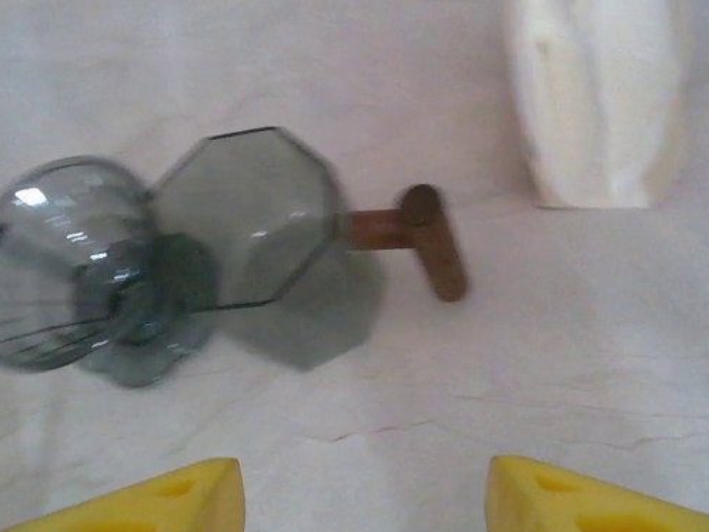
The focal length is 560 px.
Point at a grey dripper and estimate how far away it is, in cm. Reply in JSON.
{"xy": [53, 267], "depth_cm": 29.5}
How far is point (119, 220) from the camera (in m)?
0.290
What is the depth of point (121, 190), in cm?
26.6
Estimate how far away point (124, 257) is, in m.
0.309
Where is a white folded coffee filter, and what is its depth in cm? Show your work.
Location: (598, 67)
Opposite edges: (511, 69), (684, 69)
Size in pixels = 684 - 511 = 173 px
Physical size ≈ 7.1 cm
Depth = focal length × physical size / size in pixels = 560 × 7.1 / 173 = 23.0 cm
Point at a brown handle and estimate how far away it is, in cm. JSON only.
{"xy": [440, 248], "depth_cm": 22.7}
